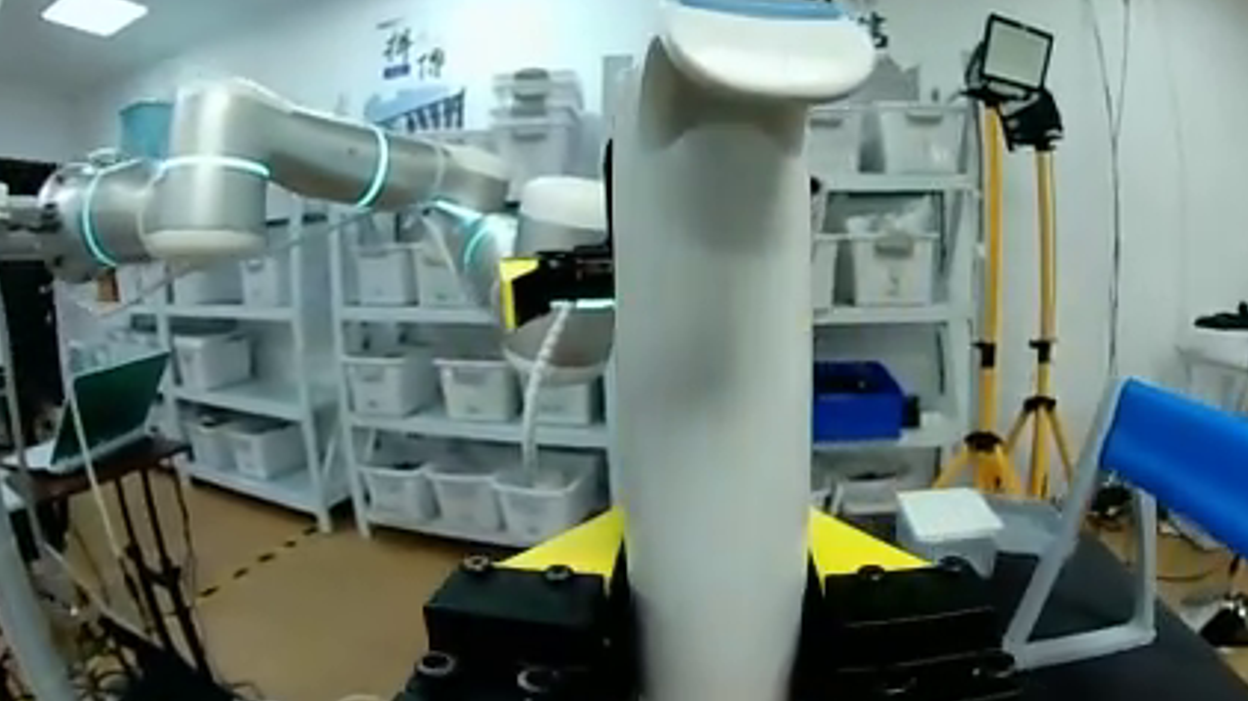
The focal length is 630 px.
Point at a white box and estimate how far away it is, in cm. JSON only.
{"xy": [894, 267], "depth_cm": 190.8}
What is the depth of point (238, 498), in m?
2.312
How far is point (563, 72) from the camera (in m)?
2.104
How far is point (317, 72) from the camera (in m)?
2.649
